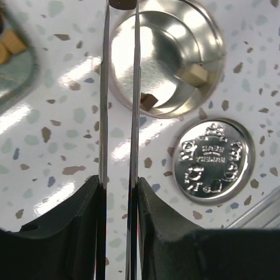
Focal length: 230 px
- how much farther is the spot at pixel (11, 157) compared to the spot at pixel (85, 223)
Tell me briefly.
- Looks like 199 millimeters.
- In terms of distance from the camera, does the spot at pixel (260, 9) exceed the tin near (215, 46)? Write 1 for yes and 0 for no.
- 1
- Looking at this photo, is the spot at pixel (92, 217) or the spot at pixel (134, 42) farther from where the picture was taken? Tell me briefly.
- Probably the spot at pixel (134, 42).
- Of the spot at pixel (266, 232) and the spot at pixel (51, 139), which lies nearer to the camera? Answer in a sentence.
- That would be the spot at pixel (266, 232).
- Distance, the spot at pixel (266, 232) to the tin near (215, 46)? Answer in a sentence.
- I get 280 millimeters.
